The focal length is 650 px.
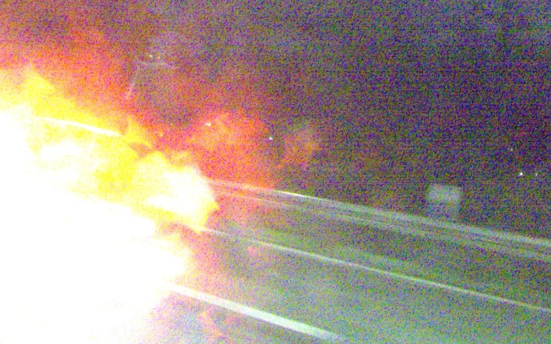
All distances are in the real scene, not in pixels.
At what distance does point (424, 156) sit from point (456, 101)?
9.53 ft

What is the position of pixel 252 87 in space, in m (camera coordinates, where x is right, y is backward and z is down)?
(-0.55, -17.65, -2.16)

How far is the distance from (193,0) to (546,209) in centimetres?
1483

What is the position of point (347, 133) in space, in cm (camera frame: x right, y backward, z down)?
(191, -1732, -100)

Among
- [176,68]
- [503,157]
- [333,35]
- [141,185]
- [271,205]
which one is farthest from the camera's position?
[503,157]

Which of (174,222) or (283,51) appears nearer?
(174,222)

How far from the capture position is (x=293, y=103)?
17287 millimetres

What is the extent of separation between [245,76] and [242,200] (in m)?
10.3

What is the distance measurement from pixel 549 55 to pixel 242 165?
111 ft

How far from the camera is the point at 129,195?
507cm

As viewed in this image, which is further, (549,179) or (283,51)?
(283,51)

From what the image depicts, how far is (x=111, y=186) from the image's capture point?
4946 millimetres

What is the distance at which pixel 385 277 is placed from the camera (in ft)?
29.8

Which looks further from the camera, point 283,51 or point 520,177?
point 283,51

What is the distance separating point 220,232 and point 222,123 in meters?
8.20

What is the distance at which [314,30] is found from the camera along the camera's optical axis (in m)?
16.6

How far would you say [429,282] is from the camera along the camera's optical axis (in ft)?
28.6

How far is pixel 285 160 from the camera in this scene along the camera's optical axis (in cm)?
1619

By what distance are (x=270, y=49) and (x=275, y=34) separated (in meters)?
0.52

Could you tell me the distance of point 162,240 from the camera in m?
5.27

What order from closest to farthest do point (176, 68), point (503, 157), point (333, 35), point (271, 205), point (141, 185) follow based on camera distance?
point (141, 185) → point (271, 205) → point (333, 35) → point (176, 68) → point (503, 157)

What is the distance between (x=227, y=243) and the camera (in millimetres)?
10717

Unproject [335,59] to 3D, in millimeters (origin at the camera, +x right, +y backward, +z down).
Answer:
(1455, -15793, -2612)
